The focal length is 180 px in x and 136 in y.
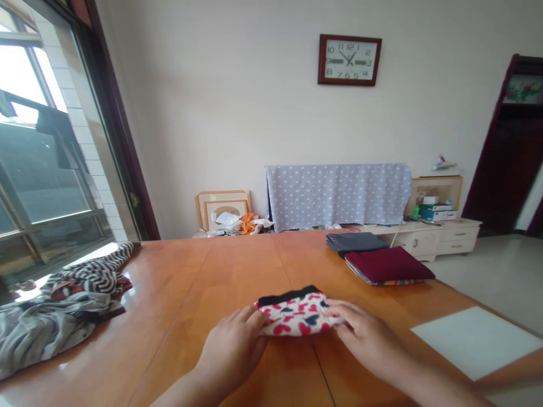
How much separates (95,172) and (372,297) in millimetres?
1882

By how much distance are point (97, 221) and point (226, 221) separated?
3.00m

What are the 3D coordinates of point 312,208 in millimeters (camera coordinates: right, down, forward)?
(367, 64, 1594)

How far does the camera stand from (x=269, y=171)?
142.5 centimetres

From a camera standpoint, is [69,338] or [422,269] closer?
[69,338]

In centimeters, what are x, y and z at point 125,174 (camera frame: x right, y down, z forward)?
(-101.5, -26.1, 128.0)

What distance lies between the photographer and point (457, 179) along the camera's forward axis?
205.9 cm

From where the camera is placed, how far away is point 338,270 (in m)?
0.60

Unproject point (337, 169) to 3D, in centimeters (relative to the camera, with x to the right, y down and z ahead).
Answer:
(56.3, -38.2, 153.3)

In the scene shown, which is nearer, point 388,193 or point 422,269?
point 422,269

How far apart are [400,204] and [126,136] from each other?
7.800 feet

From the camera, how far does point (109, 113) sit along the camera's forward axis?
3.865 ft

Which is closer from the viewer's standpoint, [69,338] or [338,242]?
[69,338]

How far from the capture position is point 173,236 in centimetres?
182.3

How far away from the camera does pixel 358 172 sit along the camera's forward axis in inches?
62.48

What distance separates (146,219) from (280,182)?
1131 millimetres

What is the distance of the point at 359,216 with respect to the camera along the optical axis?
1.69m

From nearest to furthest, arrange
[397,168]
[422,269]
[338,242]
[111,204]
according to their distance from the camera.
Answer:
1. [422,269]
2. [338,242]
3. [111,204]
4. [397,168]

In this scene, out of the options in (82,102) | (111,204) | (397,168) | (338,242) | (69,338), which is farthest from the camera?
(397,168)

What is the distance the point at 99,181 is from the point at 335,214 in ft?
6.31

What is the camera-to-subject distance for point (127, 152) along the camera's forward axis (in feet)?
4.19

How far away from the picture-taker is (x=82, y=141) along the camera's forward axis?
1.25 m

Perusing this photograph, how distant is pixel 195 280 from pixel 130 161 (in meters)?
1.26
